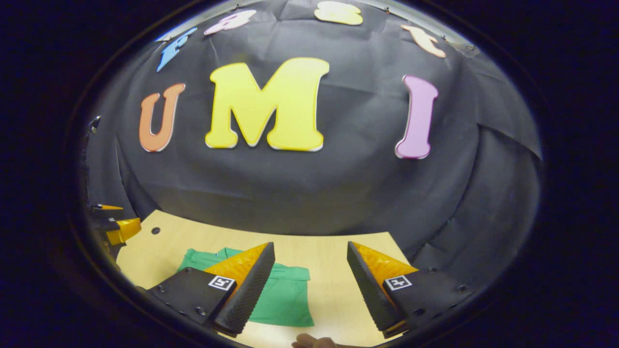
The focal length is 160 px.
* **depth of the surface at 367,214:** 51.0 centimetres.
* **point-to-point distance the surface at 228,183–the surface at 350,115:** 42.7 centimetres.
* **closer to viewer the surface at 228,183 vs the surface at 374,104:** The surface at 374,104.
